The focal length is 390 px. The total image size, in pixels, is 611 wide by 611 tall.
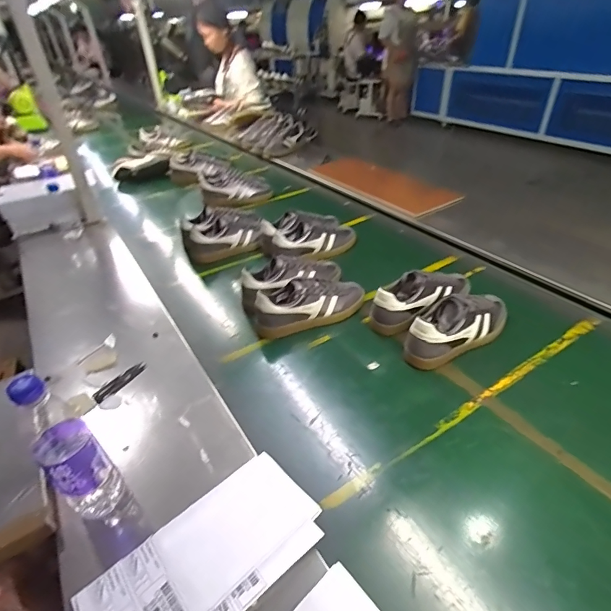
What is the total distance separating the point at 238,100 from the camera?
8.030 feet

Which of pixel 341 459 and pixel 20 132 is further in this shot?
pixel 20 132

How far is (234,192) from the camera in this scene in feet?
4.69

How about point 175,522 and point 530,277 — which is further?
point 530,277

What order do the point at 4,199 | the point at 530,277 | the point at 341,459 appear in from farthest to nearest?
the point at 4,199 > the point at 530,277 > the point at 341,459

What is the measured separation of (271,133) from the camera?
1.92 meters

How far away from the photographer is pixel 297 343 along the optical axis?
0.84 metres

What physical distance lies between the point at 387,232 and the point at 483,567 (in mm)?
909

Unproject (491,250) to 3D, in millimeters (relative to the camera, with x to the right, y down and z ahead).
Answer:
(511, -151, 1066)

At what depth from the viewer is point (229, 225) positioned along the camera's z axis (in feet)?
3.58

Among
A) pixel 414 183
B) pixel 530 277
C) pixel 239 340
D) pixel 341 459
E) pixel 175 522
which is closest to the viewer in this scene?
pixel 175 522

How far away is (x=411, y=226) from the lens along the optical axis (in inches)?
47.25

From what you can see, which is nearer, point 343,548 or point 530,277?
point 343,548

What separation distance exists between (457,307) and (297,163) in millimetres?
1226

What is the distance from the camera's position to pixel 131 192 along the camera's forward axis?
1.78 m

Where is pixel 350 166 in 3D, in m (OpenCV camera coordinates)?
(0.193, -0.602, 1.671)

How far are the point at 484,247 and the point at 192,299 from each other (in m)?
0.80

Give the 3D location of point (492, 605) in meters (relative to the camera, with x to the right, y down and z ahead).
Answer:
(0.214, 0.343, 0.442)

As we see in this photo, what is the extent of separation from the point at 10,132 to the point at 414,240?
2204 millimetres

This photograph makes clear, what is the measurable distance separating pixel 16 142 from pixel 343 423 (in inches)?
92.36

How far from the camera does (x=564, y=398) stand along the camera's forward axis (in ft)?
2.19

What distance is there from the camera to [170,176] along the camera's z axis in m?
1.70

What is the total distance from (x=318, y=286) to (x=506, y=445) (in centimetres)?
44.9
